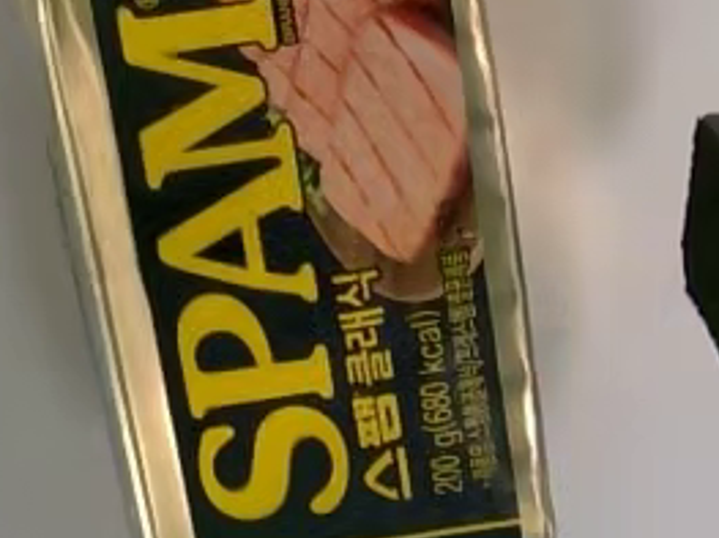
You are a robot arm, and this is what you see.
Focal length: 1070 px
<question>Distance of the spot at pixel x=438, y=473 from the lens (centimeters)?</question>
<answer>Approx. 13.3 centimeters.</answer>
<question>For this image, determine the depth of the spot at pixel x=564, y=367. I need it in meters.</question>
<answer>Approx. 0.182 meters.</answer>
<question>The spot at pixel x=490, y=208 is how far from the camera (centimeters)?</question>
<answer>Approx. 12.5 centimeters.</answer>
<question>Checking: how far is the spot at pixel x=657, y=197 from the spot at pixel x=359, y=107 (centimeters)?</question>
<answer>Approx. 7.1 centimeters.</answer>
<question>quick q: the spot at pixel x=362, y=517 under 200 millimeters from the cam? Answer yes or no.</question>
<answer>Yes.</answer>
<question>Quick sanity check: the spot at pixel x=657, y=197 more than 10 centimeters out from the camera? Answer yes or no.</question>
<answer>Yes.</answer>
